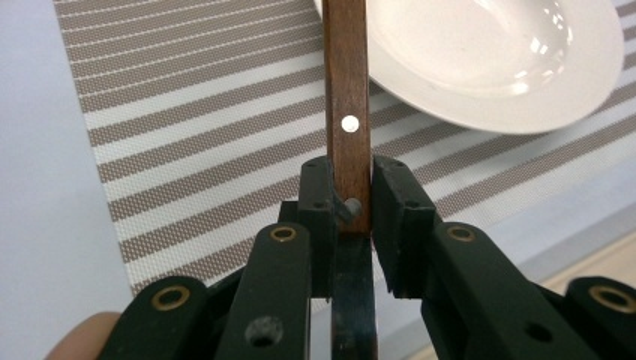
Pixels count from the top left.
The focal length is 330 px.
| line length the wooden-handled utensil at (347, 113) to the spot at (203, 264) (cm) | 11.4 |
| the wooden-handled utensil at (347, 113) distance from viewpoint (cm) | 9.6 |
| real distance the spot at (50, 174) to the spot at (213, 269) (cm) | 10.0 |
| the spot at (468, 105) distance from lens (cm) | 18.8 |
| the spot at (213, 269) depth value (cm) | 16.4 |
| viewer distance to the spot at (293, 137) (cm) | 19.6 |
